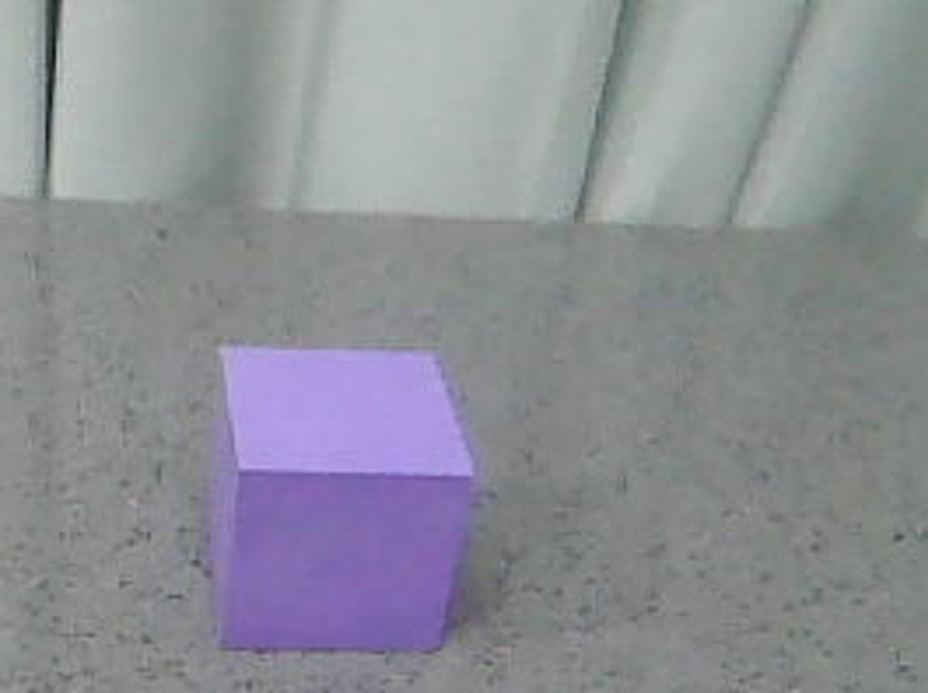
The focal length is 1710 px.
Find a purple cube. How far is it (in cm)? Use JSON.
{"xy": [337, 460], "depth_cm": 43.1}
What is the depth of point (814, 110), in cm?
66.2
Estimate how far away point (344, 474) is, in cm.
42.8
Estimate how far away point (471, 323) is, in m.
0.61
